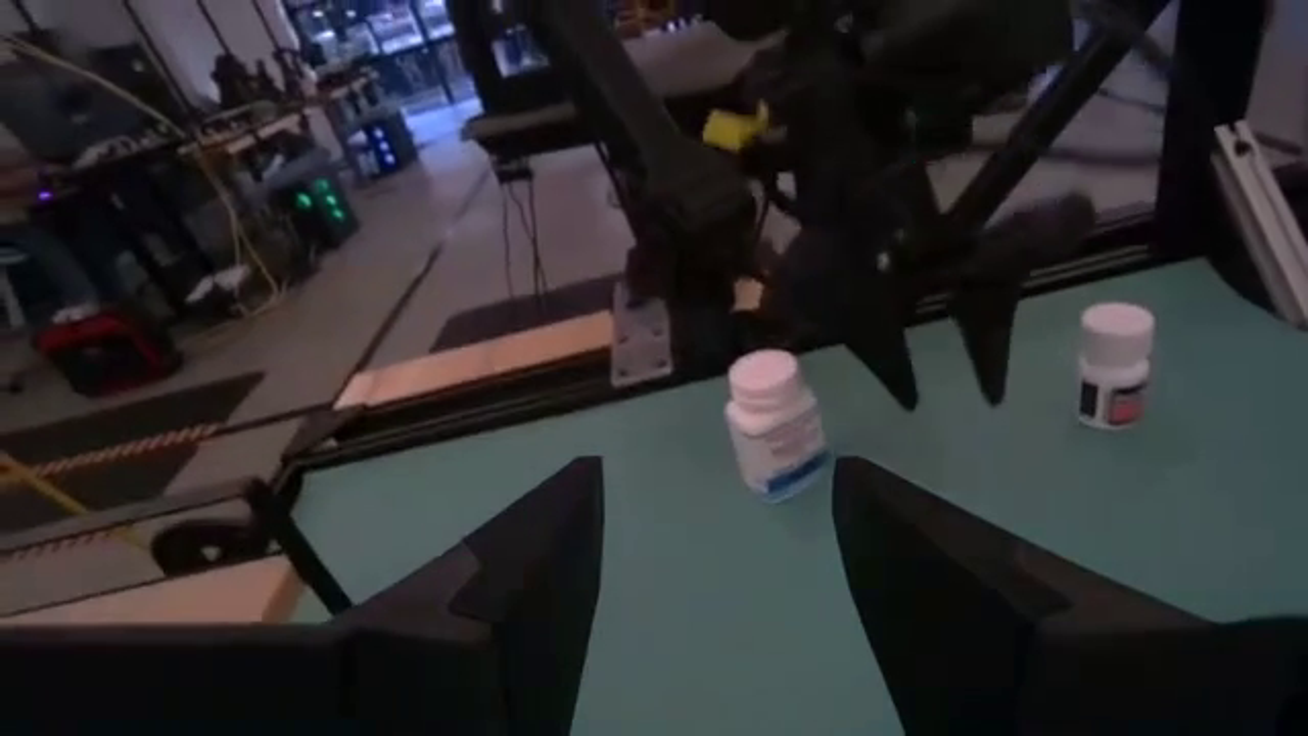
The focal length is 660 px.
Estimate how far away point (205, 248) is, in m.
3.31
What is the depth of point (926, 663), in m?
0.08
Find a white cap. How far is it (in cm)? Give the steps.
Position in the image: (1114, 326)
Endpoints: (1117, 303), (1117, 366)
Apparent span = 366 - 303 = 63 px
Physical span ≈ 3.6 cm
Distance from the camera = focal length * physical span / apparent span = 660 * 3.6 / 63 = 37.7 cm
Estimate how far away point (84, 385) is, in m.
2.96
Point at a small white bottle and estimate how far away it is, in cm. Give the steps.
Position in the image: (773, 420)
Endpoints: (733, 435), (818, 414)
Apparent span = sqrt((818 - 733)^2 + (435 - 414)^2) = 88 px
Physical span ≈ 5.2 cm
Distance from the camera = focal length * physical span / apparent span = 660 * 5.2 / 88 = 39.0 cm
